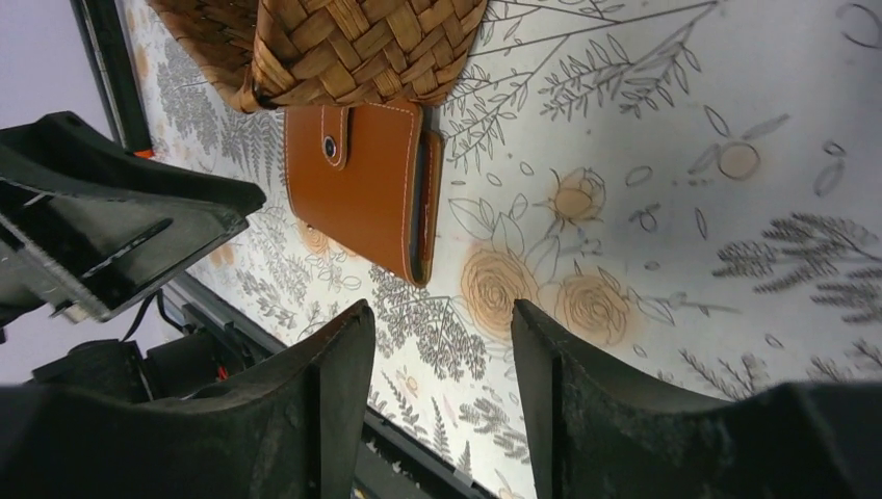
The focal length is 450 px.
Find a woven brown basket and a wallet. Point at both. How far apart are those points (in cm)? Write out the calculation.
Woven brown basket: at (338, 52), depth: about 12.6 cm
Wallet: at (362, 155), depth: about 20.2 cm
Gap across the image: about 1.4 cm
Depth gap = 20.2 - 12.6 = 7.6 cm
Total distance = sqrt(gap across the image^2 + depth gap^2) = sqrt(1.4^2 + 7.6^2) = 7.7 cm
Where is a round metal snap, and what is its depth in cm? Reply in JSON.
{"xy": [329, 139], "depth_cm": 21.3}
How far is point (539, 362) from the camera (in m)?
0.105
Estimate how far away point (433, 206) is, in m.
0.195
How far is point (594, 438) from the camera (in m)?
0.066
